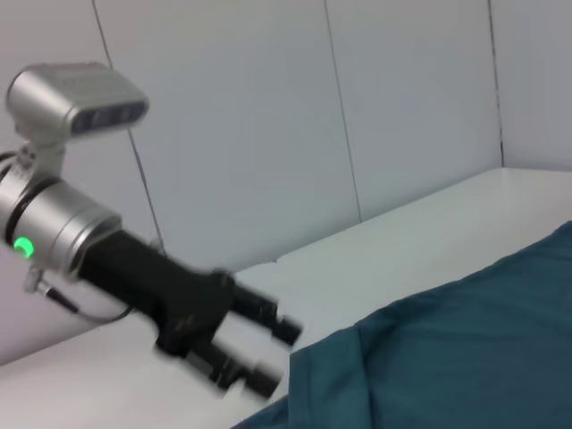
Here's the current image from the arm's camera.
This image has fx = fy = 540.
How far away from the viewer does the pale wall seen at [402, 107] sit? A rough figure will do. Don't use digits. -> One hundred six centimetres.
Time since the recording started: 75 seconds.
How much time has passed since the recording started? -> 75 seconds have passed since the recording started.
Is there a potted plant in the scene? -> No, there is no potted plant in the scene.
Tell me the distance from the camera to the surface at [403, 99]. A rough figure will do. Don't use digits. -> One hundred six centimetres.
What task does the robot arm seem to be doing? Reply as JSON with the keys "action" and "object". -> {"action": "handling or folding", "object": "cloth"}
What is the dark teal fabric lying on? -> The dark teal fabric is lying on a white surface.
